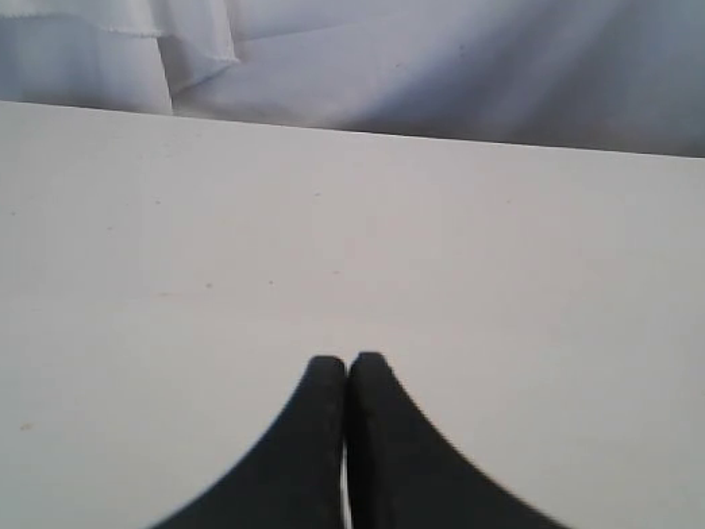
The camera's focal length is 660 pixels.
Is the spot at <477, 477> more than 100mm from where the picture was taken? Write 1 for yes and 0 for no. 0
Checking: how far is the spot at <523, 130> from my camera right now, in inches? about 34in
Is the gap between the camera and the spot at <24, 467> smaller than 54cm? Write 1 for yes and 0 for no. 1
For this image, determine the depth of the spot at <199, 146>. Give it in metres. about 0.67m
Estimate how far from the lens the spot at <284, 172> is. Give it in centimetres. about 62cm
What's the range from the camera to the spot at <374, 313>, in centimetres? about 44cm
